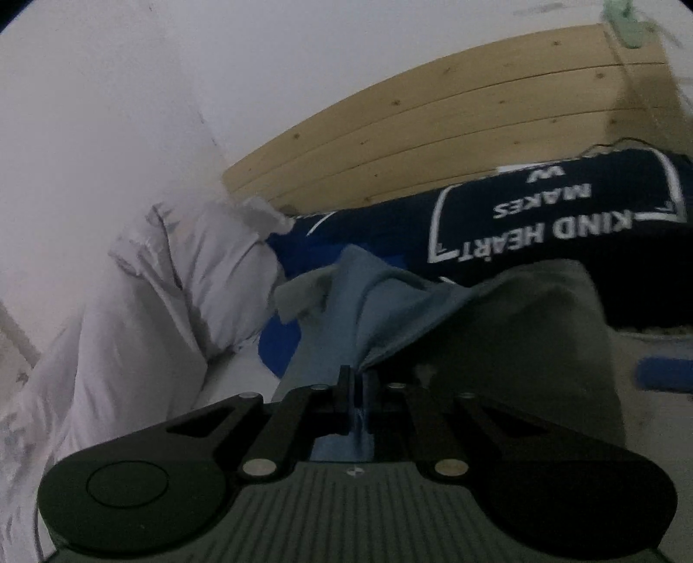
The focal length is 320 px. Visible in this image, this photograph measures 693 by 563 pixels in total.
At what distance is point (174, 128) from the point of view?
0.949 metres

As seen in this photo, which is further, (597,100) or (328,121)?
(328,121)

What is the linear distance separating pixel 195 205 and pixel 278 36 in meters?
0.573

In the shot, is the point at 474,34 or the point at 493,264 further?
the point at 474,34

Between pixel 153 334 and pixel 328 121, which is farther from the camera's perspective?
pixel 328 121

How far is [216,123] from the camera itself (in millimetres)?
1023

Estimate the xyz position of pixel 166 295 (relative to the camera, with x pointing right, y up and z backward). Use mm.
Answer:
(-354, 5, -539)

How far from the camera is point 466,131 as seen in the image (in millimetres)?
611

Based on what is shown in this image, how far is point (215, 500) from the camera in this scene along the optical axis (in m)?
0.047

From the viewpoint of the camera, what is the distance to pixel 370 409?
101mm

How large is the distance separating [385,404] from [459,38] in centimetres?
74.8

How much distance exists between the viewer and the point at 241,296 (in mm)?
621

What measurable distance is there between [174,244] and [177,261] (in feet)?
0.118

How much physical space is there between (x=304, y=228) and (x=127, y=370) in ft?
1.697

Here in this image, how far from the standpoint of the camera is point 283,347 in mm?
550

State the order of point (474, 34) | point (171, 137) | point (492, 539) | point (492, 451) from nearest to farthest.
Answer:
point (492, 539) < point (492, 451) < point (474, 34) < point (171, 137)

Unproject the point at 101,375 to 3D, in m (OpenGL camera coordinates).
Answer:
(-0.395, -0.120, -0.382)

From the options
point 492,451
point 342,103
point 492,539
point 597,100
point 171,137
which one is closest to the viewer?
point 492,539

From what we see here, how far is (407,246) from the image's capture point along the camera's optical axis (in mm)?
559

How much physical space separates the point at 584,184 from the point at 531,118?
0.278 metres

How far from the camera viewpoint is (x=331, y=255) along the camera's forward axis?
0.659 m

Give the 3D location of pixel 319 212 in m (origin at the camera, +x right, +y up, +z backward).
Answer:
(-0.112, 0.265, -0.978)

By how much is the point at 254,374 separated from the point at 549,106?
776 millimetres
